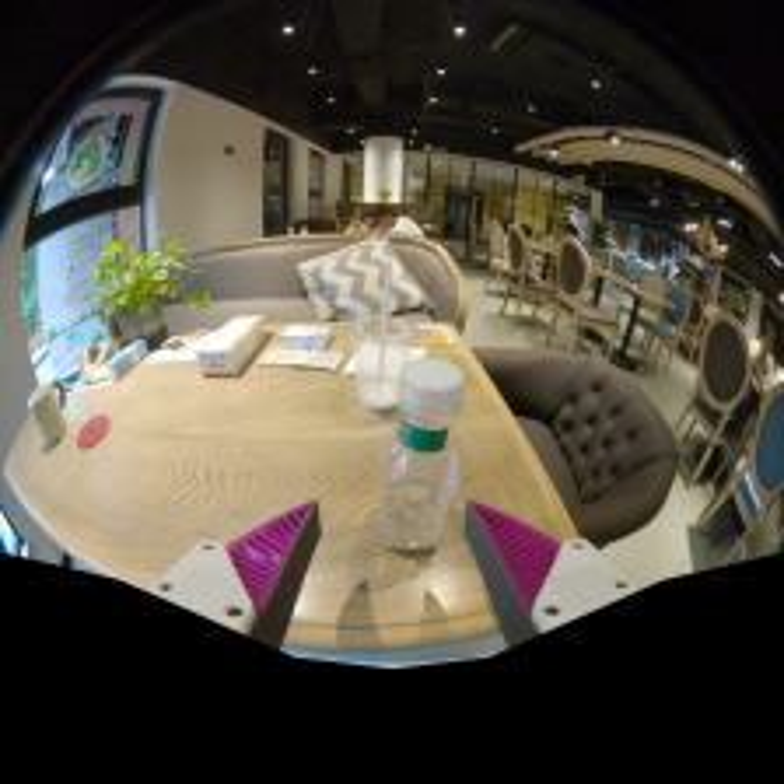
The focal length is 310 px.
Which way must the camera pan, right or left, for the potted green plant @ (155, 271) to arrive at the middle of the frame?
left
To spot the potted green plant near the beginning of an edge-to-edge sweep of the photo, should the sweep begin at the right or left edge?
left
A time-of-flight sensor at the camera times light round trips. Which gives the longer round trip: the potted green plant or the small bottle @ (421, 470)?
the potted green plant
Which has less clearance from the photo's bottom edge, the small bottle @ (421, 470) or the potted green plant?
the small bottle
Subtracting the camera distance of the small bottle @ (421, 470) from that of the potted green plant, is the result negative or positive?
positive
